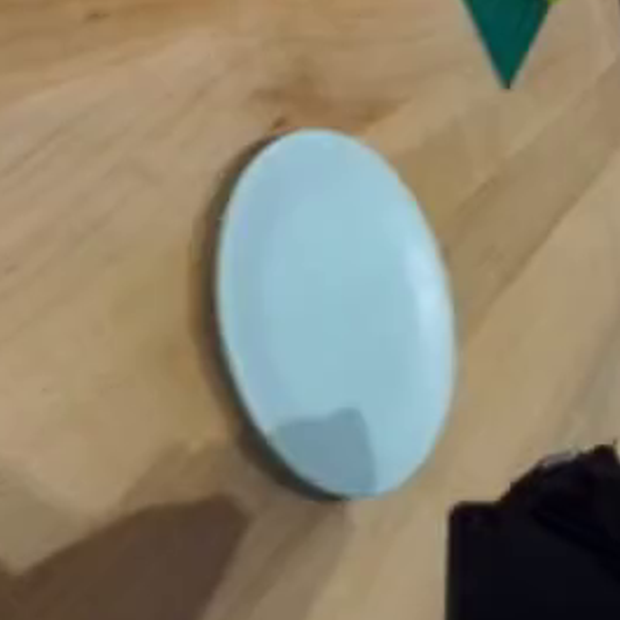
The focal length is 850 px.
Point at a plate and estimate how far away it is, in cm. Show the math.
Position in the image: (338, 307)
Opposite edges: (329, 132), (329, 499)
Size in the image = 499 - 132 = 367 px
Physical size ≈ 11.4 cm
Distance from the camera = focal length * physical size / size in the image = 850 * 11.4 / 367 = 26.4 cm
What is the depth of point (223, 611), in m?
0.222
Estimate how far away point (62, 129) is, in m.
0.195
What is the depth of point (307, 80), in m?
0.272
